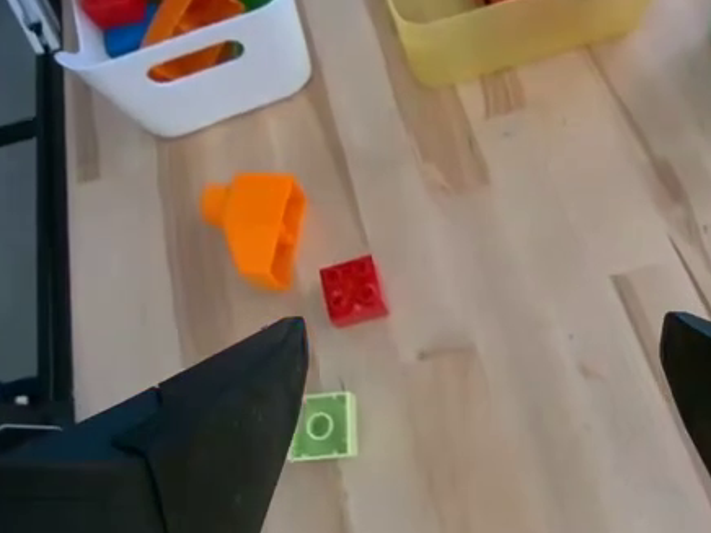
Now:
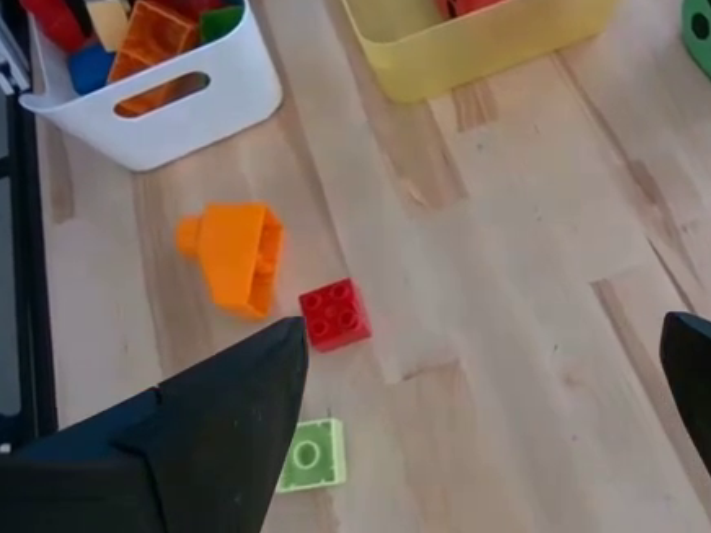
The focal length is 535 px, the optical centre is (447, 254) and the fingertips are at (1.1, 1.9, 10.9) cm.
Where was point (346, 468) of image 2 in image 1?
[358, 442]
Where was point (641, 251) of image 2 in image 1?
[662, 249]
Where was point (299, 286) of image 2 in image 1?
[320, 259]
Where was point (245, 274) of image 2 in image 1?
[268, 245]
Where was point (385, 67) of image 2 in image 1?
[417, 48]
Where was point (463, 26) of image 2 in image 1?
[498, 14]
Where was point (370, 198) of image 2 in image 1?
[394, 178]
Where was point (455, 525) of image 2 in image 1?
[463, 506]
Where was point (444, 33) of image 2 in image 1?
[478, 18]
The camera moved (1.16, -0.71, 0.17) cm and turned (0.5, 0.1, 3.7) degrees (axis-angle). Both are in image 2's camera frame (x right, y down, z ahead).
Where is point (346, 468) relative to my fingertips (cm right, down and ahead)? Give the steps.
In image 1: (358, 442)
Lens distortion: small
With the camera's turn undone = (358, 442) rotated by (-0.5, -0.1, -3.7) degrees = (369, 453)
Shift in x = 369 - 346 = 23 px
Pixels from centre = 369 - 447 = -78 px
Depth = (focal length × move right - pixels from centre × move ahead) / shift = (535 × 1.16 - (-78) × 0.17) / 23 = (620.6 - (-13.26)) / 23 = 633.86 / 23 = 27.6 cm
Right of the camera ≈ -5.2 cm
Down from the camera ≈ 11.2 cm
From the fingertips = (right, down, depth) - fingertips = (-5.2, 11.2, 27.6) - (1.1, 1.9, 10.9) = (-6.3, 9.3, 16.7) cm
Would the fingertips close on that exact spot? no
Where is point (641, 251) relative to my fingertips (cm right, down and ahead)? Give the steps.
In image 1: (662, 249)
Lens distortion: small
With the camera's turn undone = (662, 249) rotated by (-0.5, -0.1, -3.7) degrees = (660, 240)
Shift in x = 660 - 641 = 19 px
Pixels from centre = 660 - 447 = 213 px
Depth = (focal length × move right - pixels from centre × move ahead) / shift = (535 × 1.16 - 213 × 0.17) / 19 = (620.6 - 36.21) / 19 = 584.39 / 19 = 30.8 cm
Right of the camera ≈ 11.3 cm
Down from the camera ≈ -0.1 cm
From the fingertips = (right, down, depth) - fingertips = (11.3, -0.1, 30.8) - (1.1, 1.9, 10.9) = (10.2, -2.0, 19.9) cm
Would the fingertips close on that exact spot? no
